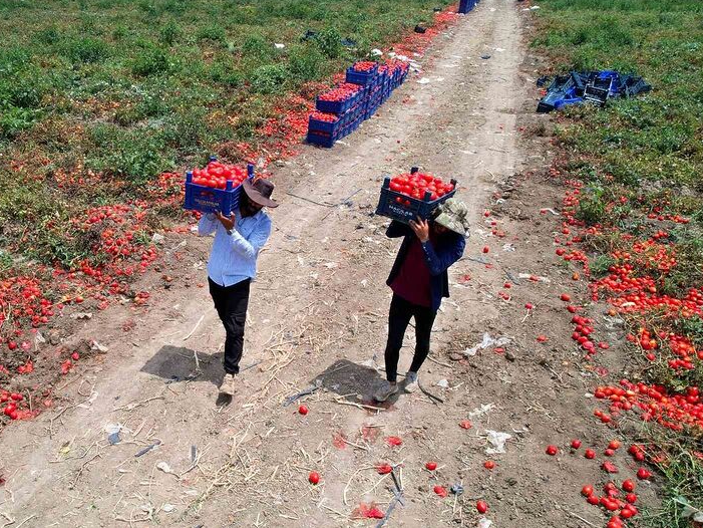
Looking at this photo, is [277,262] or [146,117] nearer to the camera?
[277,262]

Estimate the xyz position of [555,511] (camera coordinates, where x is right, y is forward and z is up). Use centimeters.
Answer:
(192, 495, -232)

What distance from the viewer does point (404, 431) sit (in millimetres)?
5760

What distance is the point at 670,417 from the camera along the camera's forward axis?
5.81m

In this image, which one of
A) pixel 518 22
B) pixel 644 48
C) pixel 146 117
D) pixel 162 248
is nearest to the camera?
pixel 162 248

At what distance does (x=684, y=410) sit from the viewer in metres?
5.98

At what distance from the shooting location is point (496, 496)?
510 centimetres

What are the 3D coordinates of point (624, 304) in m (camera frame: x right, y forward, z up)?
(4.00, 7.69, -0.59)

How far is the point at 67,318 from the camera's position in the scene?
6943mm

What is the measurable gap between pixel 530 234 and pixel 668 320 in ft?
9.84

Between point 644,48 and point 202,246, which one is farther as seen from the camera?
point 644,48

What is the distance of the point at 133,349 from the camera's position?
21.8 feet

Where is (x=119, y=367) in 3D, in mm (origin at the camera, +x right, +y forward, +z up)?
(-2774, 6349, -1242)

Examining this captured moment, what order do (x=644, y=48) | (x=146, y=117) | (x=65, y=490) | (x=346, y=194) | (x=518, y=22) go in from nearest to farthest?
1. (x=65, y=490)
2. (x=346, y=194)
3. (x=146, y=117)
4. (x=644, y=48)
5. (x=518, y=22)

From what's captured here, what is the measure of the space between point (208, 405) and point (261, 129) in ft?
28.6

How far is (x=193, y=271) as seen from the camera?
8.21m

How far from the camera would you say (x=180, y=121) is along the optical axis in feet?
40.1

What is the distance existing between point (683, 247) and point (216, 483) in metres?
8.24

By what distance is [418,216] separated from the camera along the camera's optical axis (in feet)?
16.8

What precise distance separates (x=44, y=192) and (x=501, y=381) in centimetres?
838

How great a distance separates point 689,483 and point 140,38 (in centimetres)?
2170

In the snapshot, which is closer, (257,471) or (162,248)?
(257,471)

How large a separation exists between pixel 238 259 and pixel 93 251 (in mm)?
3810
